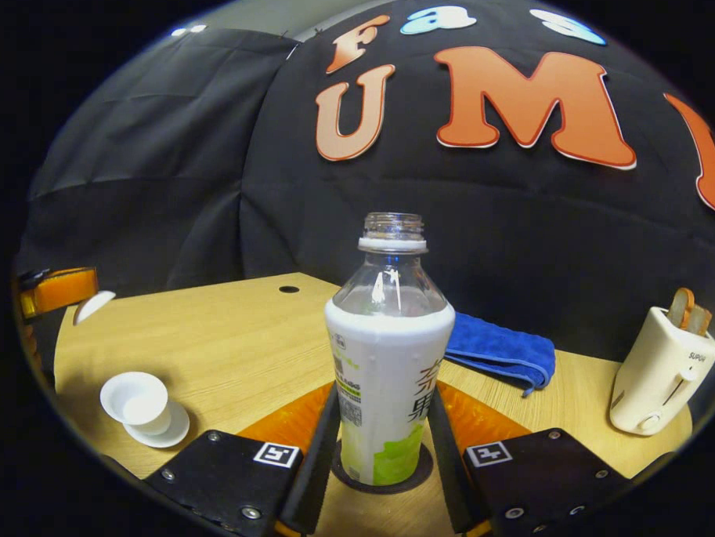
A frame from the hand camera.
Input: Say which is more distant from the camera: the wooden table at (232,342) or point (391,329). Answer in a sentence.
Output: Between the wooden table at (232,342) and point (391,329), the more distant from the lens is the wooden table at (232,342).
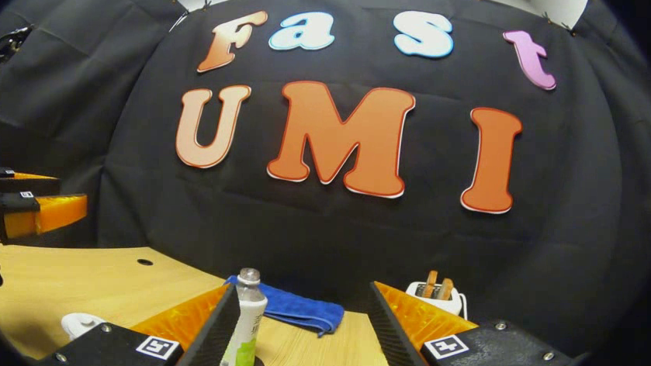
Input: Say which is more distant from the camera: point (153,224) or point (477,285). Answer in a sentence.
Output: Between point (153,224) and point (477,285), the more distant from the lens is point (153,224).
